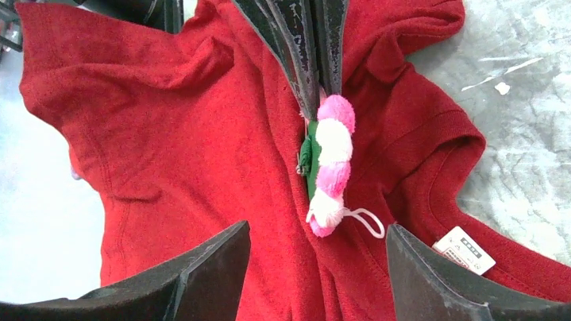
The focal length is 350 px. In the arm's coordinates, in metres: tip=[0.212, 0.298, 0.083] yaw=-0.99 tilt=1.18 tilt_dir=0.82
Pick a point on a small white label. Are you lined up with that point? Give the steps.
Small white label: at (457, 246)
Spot straight below the gripper: (316, 232)
Gap right in the image ≈ 0.049 m
Gap up in the image ≈ -0.004 m
Image right, in the arm's axes = (cos(yaw), sin(yaw)) = (cos(-0.99), sin(-0.99)) = (0.549, -0.836)
Image up, in the arm's axes = (-sin(yaw), cos(yaw)) = (0.836, 0.549)
Move = gap right × image right + gap up × image up = 0.049 × (0.549, -0.836) + (-0.004) × (0.836, 0.549) = (0.024, -0.043) m
New position = tip + move = (0.212, 0.298) + (0.024, -0.043) = (0.236, 0.255) m
Length of the move = √(0.024² + (-0.043)²) = 0.049 m
Lined up (within 0.02 m)? 0.049 ≥ 0.02, so no
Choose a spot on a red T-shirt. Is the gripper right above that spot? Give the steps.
Red T-shirt: at (170, 107)
Spot straight below the gripper: (316, 232)
Gap right in the image ≈ -0.201 m
Gap up in the image ≈ 0.137 m
Image right, in the arm's axes = (cos(yaw), sin(yaw)) = (cos(-0.99), sin(-0.99)) = (0.549, -0.836)
Image up, in the arm's axes = (-sin(yaw), cos(yaw)) = (0.836, 0.549)
Move = gap right × image right + gap up × image up = -0.201 × (0.549, -0.836) + 0.137 × (0.836, 0.549) = (0.004, 0.243) m
New position = tip + move = (0.212, 0.298) + (0.004, 0.243) = (0.216, 0.541) m
Length of the move = √(0.004² + 0.243²) = 0.243 m
Lined up (within 0.02 m)? 0.243 ≥ 0.02, so no
